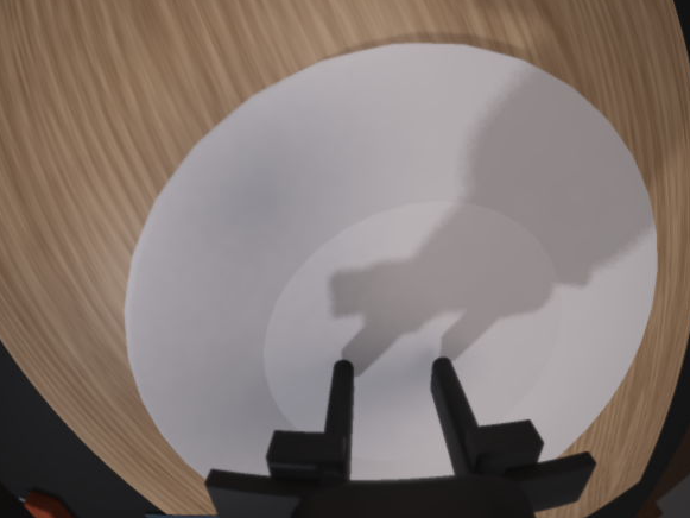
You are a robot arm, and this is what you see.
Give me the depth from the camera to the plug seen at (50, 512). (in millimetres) 155 millimetres
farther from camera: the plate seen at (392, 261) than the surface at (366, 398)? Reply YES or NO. NO
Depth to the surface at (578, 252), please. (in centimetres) 12 centimetres
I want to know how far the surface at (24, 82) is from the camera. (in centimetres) 8 centimetres
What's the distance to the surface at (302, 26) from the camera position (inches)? 4 inches
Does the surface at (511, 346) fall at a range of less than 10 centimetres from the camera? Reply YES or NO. NO
